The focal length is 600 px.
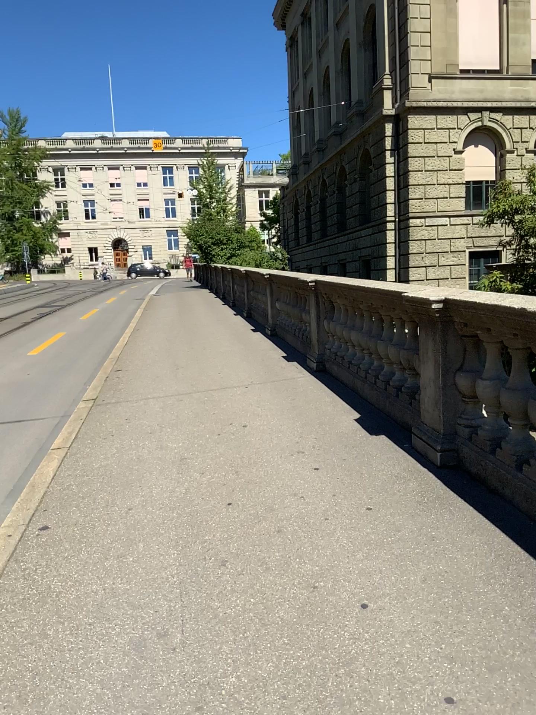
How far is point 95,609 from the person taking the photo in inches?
96.0

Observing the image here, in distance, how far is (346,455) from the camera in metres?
3.94

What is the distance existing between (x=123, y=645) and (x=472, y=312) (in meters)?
2.34

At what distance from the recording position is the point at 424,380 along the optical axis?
151 inches

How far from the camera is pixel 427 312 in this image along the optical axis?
3.73 meters

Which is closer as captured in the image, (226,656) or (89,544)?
(226,656)

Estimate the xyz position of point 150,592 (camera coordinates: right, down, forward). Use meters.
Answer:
(-0.50, 1.01, 2.53)

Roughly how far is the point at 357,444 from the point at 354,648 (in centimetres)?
213

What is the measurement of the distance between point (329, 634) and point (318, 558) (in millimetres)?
534

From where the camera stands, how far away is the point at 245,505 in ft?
10.8

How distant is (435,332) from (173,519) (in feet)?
6.33

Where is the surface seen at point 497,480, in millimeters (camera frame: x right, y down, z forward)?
(1217, 668, 3182)

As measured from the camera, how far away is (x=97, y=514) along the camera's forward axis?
3336 millimetres

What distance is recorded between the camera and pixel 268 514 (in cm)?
318

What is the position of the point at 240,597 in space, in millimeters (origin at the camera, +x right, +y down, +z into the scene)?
(-119, 993, 2441)

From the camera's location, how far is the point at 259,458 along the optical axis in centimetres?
395

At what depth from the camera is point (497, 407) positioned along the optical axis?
3318 millimetres

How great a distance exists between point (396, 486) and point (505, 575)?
38.9 inches

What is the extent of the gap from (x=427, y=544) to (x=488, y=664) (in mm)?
798
